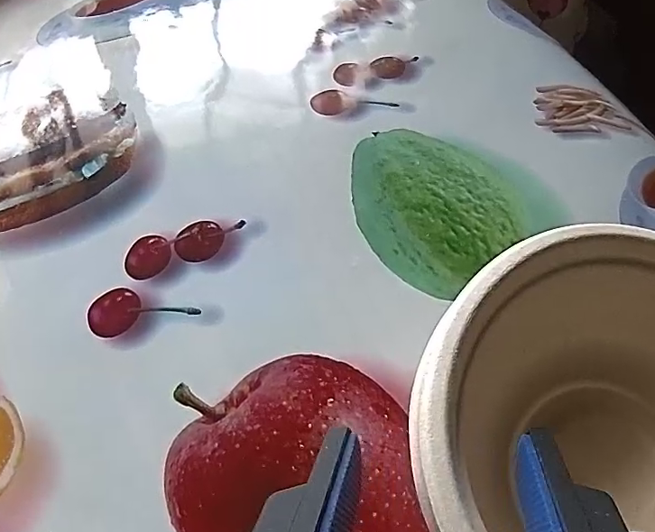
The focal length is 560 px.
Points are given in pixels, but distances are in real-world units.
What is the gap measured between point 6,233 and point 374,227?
0.507ft

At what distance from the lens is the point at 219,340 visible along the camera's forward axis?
18.8 cm

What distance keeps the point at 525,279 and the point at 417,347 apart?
2.31 inches

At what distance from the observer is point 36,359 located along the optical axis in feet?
0.578

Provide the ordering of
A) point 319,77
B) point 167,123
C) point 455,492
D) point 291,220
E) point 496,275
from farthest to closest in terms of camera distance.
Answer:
point 319,77 → point 167,123 → point 291,220 → point 496,275 → point 455,492

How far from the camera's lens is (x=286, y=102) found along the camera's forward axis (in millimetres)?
257

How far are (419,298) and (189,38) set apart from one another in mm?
194

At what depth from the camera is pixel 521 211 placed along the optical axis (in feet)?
0.750

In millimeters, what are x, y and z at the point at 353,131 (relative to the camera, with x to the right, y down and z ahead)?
(10, -61, 249)

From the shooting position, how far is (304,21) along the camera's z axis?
0.296 m

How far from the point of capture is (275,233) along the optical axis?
214 mm

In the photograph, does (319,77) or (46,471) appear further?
(319,77)

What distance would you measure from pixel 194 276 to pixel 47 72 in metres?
0.163

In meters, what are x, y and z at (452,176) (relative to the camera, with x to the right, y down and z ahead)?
(0.054, -0.040, 0.238)

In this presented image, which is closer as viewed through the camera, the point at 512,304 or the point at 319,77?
the point at 512,304

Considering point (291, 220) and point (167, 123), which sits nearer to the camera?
point (291, 220)

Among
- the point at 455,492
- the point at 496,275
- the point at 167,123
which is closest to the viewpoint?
the point at 455,492

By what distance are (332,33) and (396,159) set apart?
101 millimetres

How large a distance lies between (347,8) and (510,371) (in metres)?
0.246

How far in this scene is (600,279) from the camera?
0.495ft

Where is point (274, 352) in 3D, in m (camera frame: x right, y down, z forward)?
(-0.018, 0.029, 0.187)

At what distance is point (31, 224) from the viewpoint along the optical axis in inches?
8.14

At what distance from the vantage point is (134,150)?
0.233 metres
